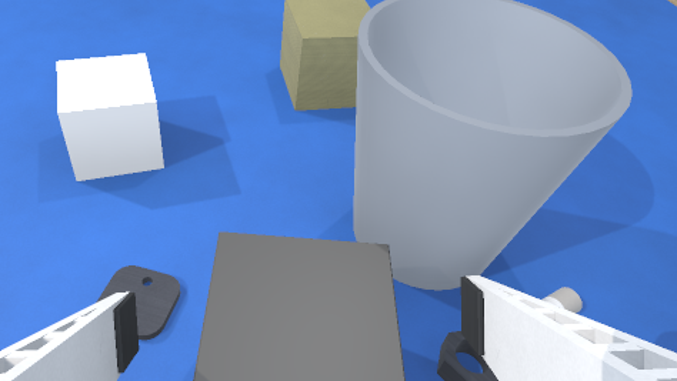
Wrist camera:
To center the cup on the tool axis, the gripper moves 46 mm to the right and 42 mm up.
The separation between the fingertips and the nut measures 66 mm.
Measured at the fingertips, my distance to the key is 72 mm.
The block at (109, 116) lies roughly 123 mm from the fingertips.
